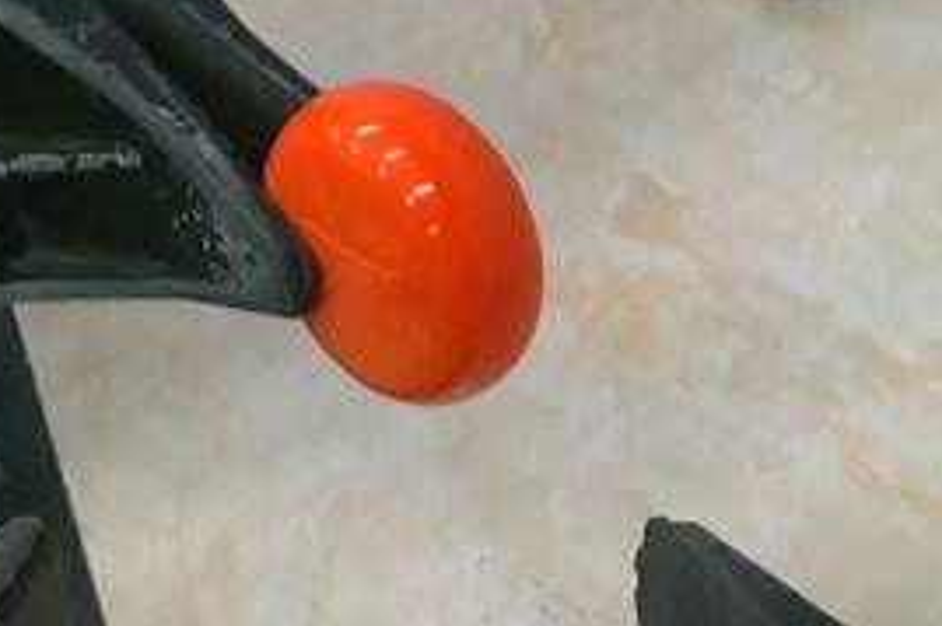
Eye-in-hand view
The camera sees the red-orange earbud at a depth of 188mm.
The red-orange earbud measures 31mm across.
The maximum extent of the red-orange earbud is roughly 47mm.
